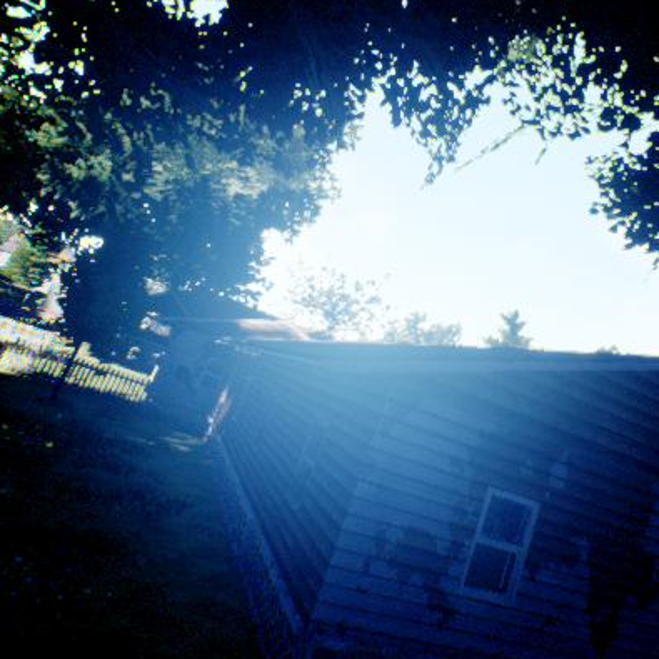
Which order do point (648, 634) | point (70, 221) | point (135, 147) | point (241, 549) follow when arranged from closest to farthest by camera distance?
point (135, 147)
point (648, 634)
point (241, 549)
point (70, 221)

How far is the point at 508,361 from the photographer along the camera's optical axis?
301 inches

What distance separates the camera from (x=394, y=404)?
783 centimetres

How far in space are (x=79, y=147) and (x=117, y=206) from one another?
16.1ft

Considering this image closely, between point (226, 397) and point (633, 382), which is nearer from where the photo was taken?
point (633, 382)

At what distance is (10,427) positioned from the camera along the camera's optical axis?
16947 millimetres

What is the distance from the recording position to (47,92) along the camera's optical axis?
3969cm

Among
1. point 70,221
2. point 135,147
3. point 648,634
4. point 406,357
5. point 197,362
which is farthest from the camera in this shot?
point 70,221

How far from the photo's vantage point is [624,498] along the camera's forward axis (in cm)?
896

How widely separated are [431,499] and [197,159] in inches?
1436

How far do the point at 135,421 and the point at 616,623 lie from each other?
68.2 feet

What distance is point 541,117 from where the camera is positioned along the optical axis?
10.7m

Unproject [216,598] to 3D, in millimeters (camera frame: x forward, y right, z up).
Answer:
(10338, -1960, -4780)

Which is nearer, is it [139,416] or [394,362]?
[394,362]

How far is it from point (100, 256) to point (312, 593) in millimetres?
16517

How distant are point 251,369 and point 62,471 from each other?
24.1 ft

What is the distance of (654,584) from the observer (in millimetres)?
9127

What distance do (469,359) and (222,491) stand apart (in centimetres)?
1173

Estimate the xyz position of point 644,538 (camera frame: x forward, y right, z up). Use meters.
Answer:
(9.08, 5.56, -3.67)

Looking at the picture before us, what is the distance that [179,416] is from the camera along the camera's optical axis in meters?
30.8

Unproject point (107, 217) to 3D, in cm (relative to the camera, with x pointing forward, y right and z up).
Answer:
(4065, -1587, 827)

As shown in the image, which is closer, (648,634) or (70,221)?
(648,634)

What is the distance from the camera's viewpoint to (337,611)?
762 cm
